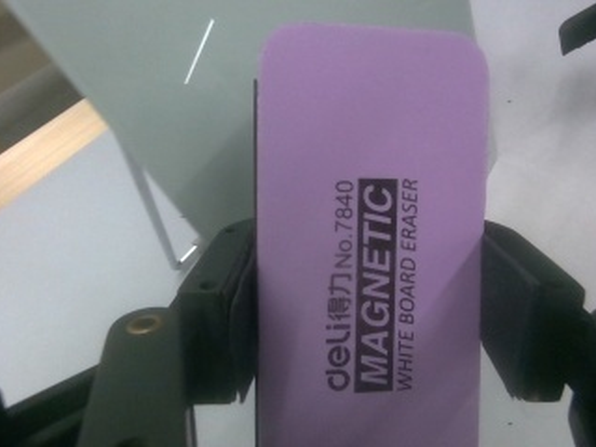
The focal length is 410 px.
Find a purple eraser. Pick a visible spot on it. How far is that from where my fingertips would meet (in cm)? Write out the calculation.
Where the fingertips would meet: at (358, 250), depth ≈ 11.4 cm
Purple eraser: at (375, 92), depth ≈ 7.8 cm
Ahead = object depth − fingertip depth = 7.8 − 11.4 = -3.6 cm
Right of the fingertips ≈ 0.0 cm
Down from the fingertips ≈ -3.3 cm
Distance = √(ahead² + right² + down²) = √((-3.6)² + 0.0² + (-3.3)²) = 4.9 cm
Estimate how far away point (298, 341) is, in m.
0.076
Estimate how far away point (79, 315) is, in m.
0.255
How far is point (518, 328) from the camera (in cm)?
7.0
